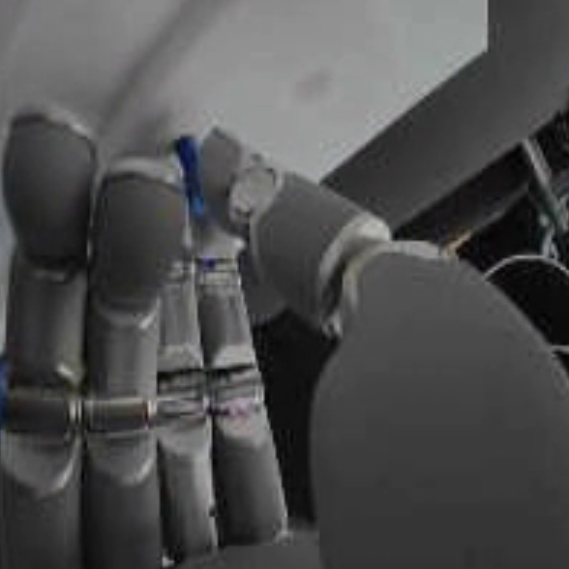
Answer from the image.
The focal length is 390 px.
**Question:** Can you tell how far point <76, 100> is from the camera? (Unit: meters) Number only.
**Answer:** 0.091

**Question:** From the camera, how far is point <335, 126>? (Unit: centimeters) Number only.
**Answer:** 18.4

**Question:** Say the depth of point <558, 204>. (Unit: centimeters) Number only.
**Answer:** 91.5

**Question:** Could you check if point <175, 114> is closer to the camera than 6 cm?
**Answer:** no

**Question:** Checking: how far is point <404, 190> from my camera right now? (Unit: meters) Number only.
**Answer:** 0.420

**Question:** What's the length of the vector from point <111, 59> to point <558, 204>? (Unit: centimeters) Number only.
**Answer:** 115.7

